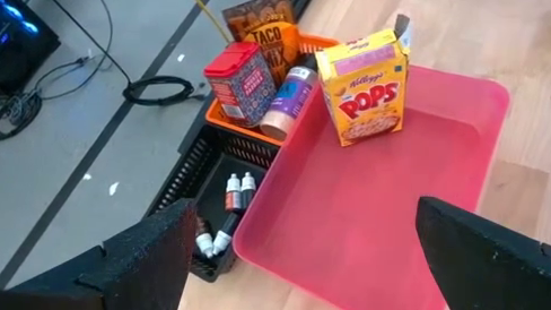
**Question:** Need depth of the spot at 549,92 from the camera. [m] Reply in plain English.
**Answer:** The camera is separated from the spot at 549,92 by 0.398 meters.

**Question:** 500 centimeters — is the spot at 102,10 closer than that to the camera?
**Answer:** yes

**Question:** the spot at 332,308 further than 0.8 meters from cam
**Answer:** no

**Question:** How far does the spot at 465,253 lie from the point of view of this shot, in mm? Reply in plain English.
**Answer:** Looking through the camera, the spot at 465,253 is about 84 millimeters away.

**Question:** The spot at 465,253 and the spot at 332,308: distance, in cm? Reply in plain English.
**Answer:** The straight-line distance between the spot at 465,253 and the spot at 332,308 is 30.3 centimeters.

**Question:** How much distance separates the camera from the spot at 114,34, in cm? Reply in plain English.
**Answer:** Seen from the camera, the spot at 114,34 lies at a depth of 203.9 centimeters.

